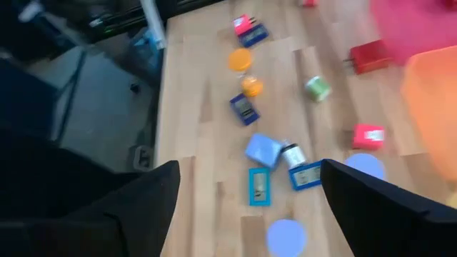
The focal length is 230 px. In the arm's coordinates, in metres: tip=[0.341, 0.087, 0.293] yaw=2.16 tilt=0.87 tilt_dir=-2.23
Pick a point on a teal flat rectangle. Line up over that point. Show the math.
Teal flat rectangle: pixel (259, 187)
Going straight down, the gripper lands at: (306, 218)
Gap right in the image ≈ -0.068 m
Gap up in the image ≈ 0.051 m
Image right, in the arm's axes = (cos(yaw), sin(yaw)) = (cos(2.16), sin(2.16)) = (-0.556, 0.831)
Image up, in the arm's axes = (-sin(yaw), cos(yaw)) = (-0.831, -0.556)
Move = gap right × image right + gap up × image up = -0.068 × (-0.556, 0.831) + 0.051 × (-0.831, -0.556) = (-0.005, -0.085) m
New position = tip + move = (0.341, 0.087) + (-0.005, -0.085) = (0.336, 0.002) m
Length of the move = √((-0.005)² + (-0.085)²) = 0.085 m
Lined up before moving (within 0.02 m)? 0.085 ≥ 0.02, so no
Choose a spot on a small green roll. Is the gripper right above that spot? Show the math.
Small green roll: pixel (316, 88)
Going straight down, the gripper lands at: (306, 218)
Gap right in the image ≈ 0.049 m
Gap up in the image ≈ 0.213 m
Image right, in the arm's axes = (cos(yaw), sin(yaw)) = (cos(2.16), sin(2.16)) = (-0.556, 0.831)
Image up, in the arm's axes = (-sin(yaw), cos(yaw)) = (-0.831, -0.556)
Move = gap right × image right + gap up × image up = 0.049 × (-0.556, 0.831) + 0.213 × (-0.831, -0.556) = (-0.204, -0.078) m
New position = tip + move = (0.341, 0.087) + (-0.204, -0.078) = (0.137, 0.009) m
Length of the move = √((-0.204)² + (-0.078)²) = 0.218 m
Lined up (within 0.02 m)? 0.218 ≥ 0.02, so no
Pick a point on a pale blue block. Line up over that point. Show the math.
Pale blue block: pixel (263, 150)
Going straight down, the gripper lands at: (306, 218)
Gap right in the image ≈ -0.054 m
Gap up in the image ≈ 0.110 m
Image right, in the arm's axes = (cos(yaw), sin(yaw)) = (cos(2.16), sin(2.16)) = (-0.556, 0.831)
Image up, in the arm's axes = (-sin(yaw), cos(yaw)) = (-0.831, -0.556)
Move = gap right × image right + gap up × image up = -0.054 × (-0.556, 0.831) + 0.110 × (-0.831, -0.556) = (-0.061, -0.106) m
New position = tip + move = (0.341, 0.087) + (-0.061, -0.106) = (0.280, -0.019) m
Length of the move = √((-0.061)² + (-0.106)²) = 0.122 m
Lined up before moving (within 0.02 m)? 0.122 ≥ 0.02, so no
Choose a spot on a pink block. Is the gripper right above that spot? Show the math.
Pink block: pixel (368, 135)
Going straight down, the gripper lands at: (306, 218)
Gap right in the image ≈ 0.109 m
Gap up in the image ≈ 0.113 m
Image right, in the arm's axes = (cos(yaw), sin(yaw)) = (cos(2.16), sin(2.16)) = (-0.556, 0.831)
Image up, in the arm's axes = (-sin(yaw), cos(yaw)) = (-0.831, -0.556)
Move = gap right × image right + gap up × image up = 0.109 × (-0.556, 0.831) + 0.113 × (-0.831, -0.556) = (-0.155, 0.028) m
New position = tip + move = (0.341, 0.087) + (-0.155, 0.028) = (0.186, 0.115) m
Length of the move = √((-0.155)² + 0.028²) = 0.158 m
Lined up (within 0.02 m)? 0.158 ≥ 0.02, so no
